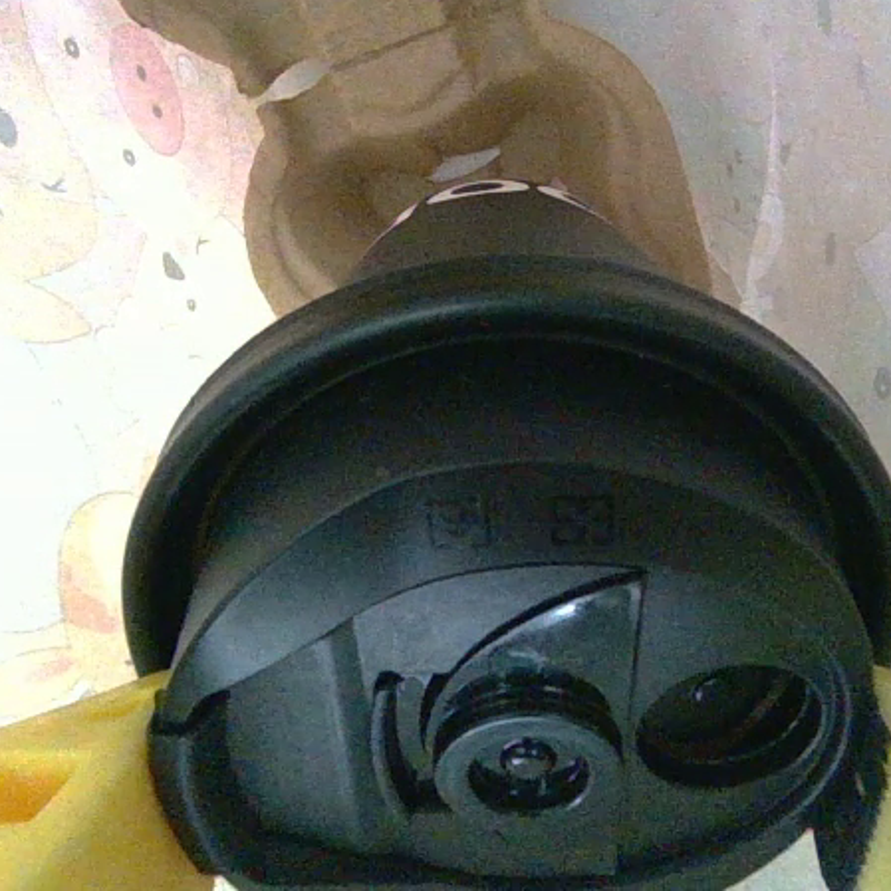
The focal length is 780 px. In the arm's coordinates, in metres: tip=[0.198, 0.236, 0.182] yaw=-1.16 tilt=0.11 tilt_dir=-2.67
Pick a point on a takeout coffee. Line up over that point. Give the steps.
Takeout coffee: pixel (522, 614)
Going straight down, the gripper lands at: (515, 711)
Gap right in the image ≈ 0.000 m
Gap up in the image ≈ 0.028 m
Image right, in the arm's axes = (cos(yaw), sin(yaw)) = (cos(-1.16), sin(-1.16)) = (0.399, -0.917)
Image up, in the arm's axes = (-sin(yaw), cos(yaw)) = (0.917, 0.399)
Move = gap right · image right + gap up · image up = 0.000 · (0.399, -0.917) + 0.028 · (0.917, 0.399) = (0.026, 0.011) m
Target = tip + move = (0.198, 0.236) + (0.026, 0.011) = (0.224, 0.247) m
Distance to move = √(0.026² + 0.011²) = 0.028 m
Lined up before the move (within 0.02 m)? 0.028 ≥ 0.02, so no
